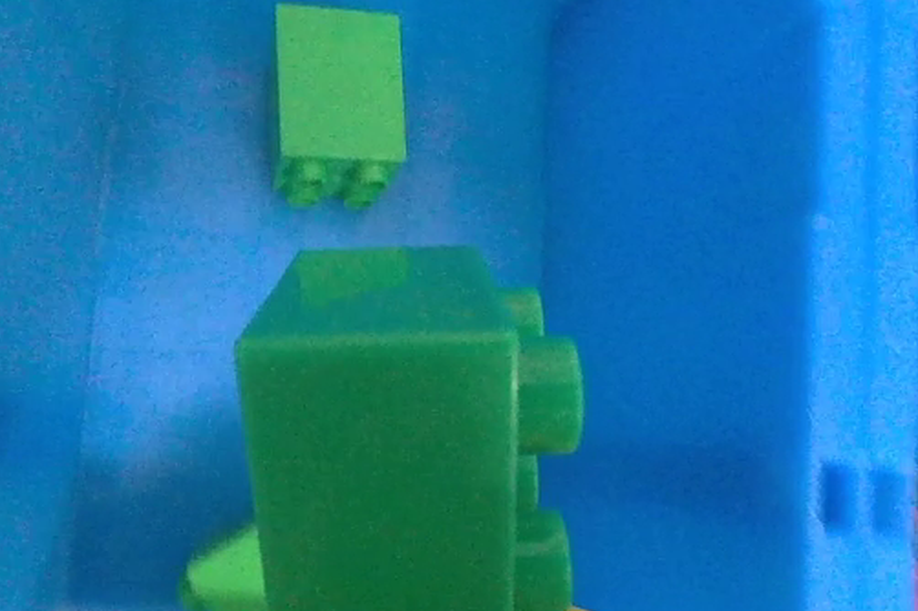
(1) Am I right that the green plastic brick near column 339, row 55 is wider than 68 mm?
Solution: no
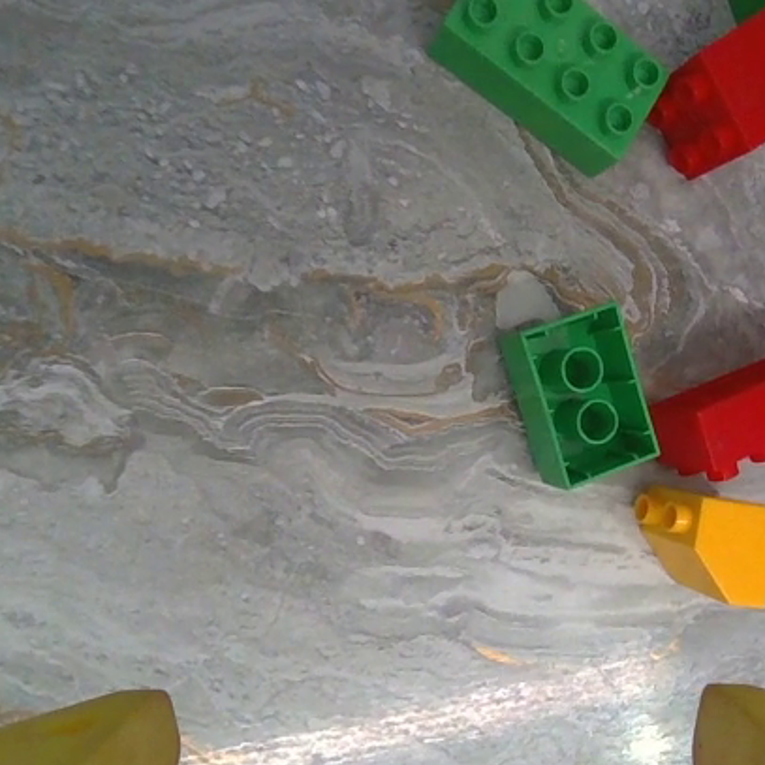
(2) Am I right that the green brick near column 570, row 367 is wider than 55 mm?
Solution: no
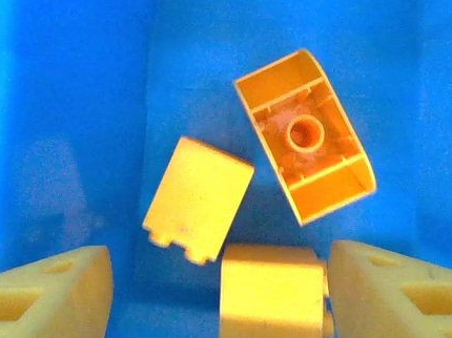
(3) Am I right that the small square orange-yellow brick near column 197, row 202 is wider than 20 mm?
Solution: yes
